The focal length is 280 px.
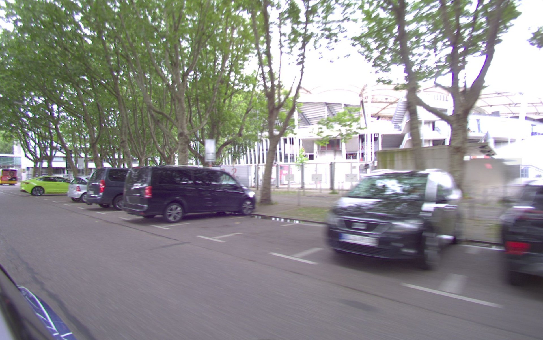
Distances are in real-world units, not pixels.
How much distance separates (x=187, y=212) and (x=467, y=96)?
15802 millimetres

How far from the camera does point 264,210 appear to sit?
502 inches

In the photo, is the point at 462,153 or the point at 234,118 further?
the point at 234,118

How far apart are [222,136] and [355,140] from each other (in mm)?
52264

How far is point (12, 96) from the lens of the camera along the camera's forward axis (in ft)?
94.9

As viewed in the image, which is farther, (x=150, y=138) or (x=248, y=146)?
(x=248, y=146)

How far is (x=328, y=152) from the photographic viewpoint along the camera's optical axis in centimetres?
7671

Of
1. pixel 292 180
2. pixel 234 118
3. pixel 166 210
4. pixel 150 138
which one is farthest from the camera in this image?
pixel 150 138

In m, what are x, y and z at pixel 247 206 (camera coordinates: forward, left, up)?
(11.89, 0.84, -1.52)

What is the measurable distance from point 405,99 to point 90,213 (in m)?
12.9

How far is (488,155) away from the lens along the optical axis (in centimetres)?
2405

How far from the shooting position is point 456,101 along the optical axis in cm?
1432

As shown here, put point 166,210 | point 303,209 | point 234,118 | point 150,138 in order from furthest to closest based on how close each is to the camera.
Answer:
point 150,138, point 234,118, point 303,209, point 166,210

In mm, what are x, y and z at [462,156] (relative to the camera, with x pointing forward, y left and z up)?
(14172, -9795, 598)

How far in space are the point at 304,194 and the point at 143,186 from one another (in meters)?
13.0

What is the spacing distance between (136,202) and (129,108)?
32.9 m

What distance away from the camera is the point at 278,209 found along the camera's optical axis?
42.4 feet

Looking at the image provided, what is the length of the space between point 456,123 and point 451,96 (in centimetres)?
140

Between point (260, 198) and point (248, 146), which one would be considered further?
point (248, 146)

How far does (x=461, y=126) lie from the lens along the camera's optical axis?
557 inches

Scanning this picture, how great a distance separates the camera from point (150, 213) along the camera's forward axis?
878 centimetres

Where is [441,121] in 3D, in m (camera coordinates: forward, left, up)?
(75.78, -46.77, 12.29)

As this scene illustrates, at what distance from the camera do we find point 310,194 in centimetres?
1962
